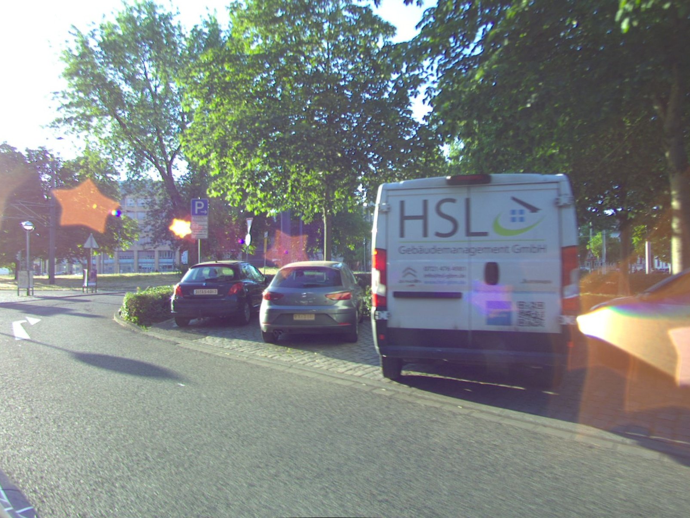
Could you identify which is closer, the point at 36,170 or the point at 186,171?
the point at 186,171

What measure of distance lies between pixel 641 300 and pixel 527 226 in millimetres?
2355

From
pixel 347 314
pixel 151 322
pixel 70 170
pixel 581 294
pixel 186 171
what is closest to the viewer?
pixel 581 294

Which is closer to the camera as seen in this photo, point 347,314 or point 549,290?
point 549,290

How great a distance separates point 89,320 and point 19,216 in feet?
121

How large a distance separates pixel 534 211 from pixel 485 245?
553 millimetres

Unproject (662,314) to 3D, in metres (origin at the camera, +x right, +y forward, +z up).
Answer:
(3.67, 5.10, -0.63)

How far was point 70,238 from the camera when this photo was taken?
41254 millimetres

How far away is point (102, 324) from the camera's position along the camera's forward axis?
10773 millimetres

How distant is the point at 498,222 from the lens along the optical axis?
14.1 feet

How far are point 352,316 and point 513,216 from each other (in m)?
3.60

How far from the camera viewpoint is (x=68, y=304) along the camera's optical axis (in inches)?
659

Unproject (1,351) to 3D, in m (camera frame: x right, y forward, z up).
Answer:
(-6.13, 7.47, -1.60)

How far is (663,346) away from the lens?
5101 millimetres

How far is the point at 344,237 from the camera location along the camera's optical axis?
133ft

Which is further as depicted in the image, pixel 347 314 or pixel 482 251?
pixel 347 314

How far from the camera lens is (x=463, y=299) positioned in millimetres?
4353

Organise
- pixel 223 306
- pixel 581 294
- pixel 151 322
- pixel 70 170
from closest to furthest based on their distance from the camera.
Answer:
pixel 581 294 → pixel 223 306 → pixel 151 322 → pixel 70 170

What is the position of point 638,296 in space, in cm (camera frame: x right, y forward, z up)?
(362, 545, -45)

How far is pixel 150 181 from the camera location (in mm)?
33747

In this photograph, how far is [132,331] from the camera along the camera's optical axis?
378 inches

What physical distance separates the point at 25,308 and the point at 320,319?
46.9ft

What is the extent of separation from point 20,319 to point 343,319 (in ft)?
35.1
